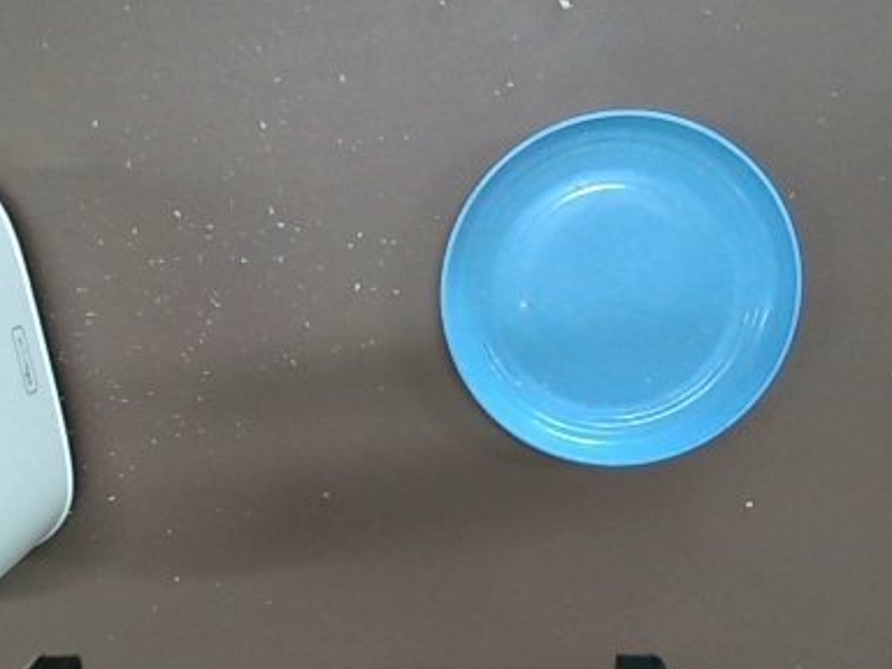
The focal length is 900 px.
Would cropping away the right half of this picture keep the part of the blue plate at column 621, row 265 in view?
no
If this photo were printed on thin paper, held up to a light and viewed from the back, on which side would the blue plate at column 621, row 265 be: right or left?
left
